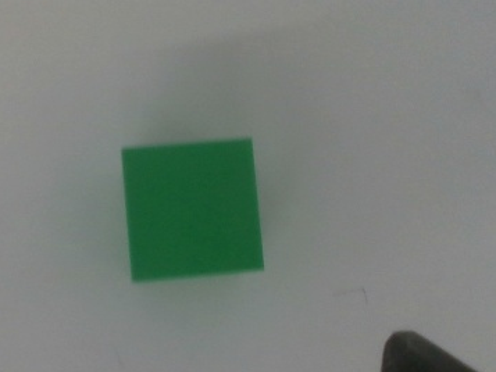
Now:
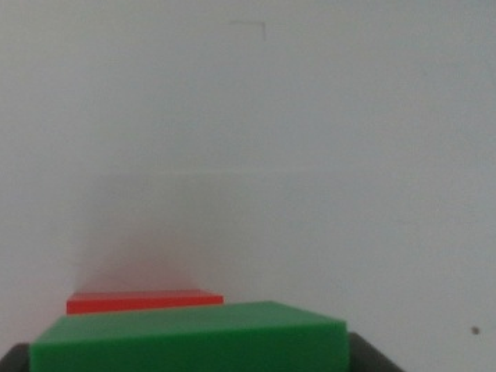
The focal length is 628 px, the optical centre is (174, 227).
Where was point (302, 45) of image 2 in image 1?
[426, 293]
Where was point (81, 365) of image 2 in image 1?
moved
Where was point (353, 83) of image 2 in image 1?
[481, 317]
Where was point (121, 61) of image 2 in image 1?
[273, 349]
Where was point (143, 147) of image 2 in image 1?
out of view
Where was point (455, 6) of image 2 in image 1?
out of view
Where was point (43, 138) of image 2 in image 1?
out of view
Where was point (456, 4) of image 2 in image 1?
out of view
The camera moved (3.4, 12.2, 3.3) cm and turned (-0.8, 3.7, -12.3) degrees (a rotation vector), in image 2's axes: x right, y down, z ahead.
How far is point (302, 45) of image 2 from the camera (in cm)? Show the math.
In image 1: (426, 293)
Lens distortion: small
Without the rotation = (426, 293) rotated by (0.8, -3.7, 12.3) degrees = (362, 329)
Disparity in y = 329 − 45 = 284 px
Pixels from centre = 329 − 227 = 102 px
Depth = (focal length × move down − pixels from centre × move ahead) / disparity = (628 × 12.2 − 102 × 3.3) / 284 = (7661.6 − 336.6) / 284 = 7325 / 284 = 25.8 cm
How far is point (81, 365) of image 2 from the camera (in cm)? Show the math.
In image 1: it moved, so can't triangulate
Estimated depth ≈ 9.7 cm
